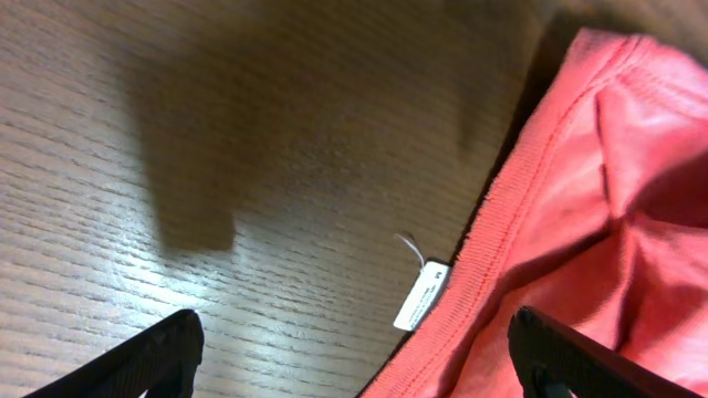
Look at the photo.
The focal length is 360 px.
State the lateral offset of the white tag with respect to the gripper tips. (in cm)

3.0cm right, roughly.

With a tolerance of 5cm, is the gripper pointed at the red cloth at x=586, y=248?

Nope.

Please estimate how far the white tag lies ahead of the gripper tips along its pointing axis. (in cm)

Approx. 4.5cm.

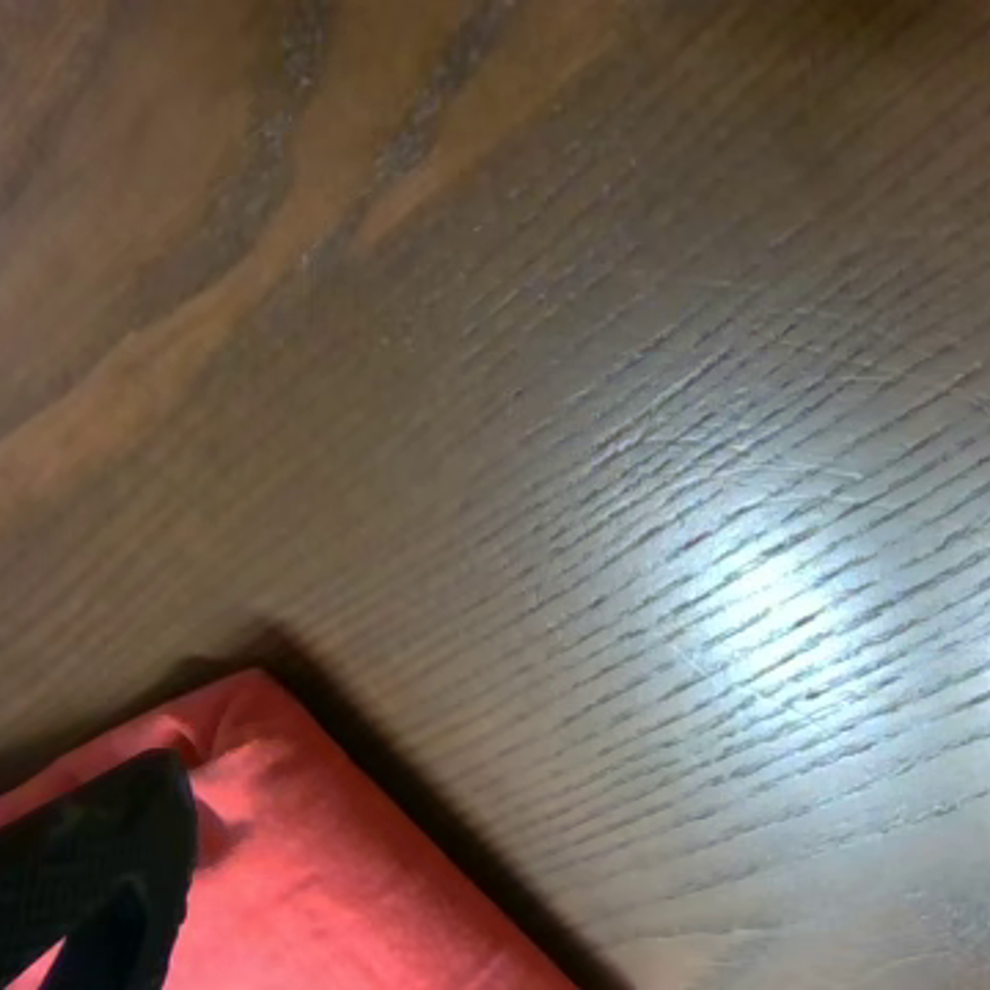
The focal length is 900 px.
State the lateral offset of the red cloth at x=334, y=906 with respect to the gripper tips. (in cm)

6.8cm left, roughly.

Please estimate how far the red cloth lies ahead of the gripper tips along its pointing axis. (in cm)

Approx. 7.4cm.

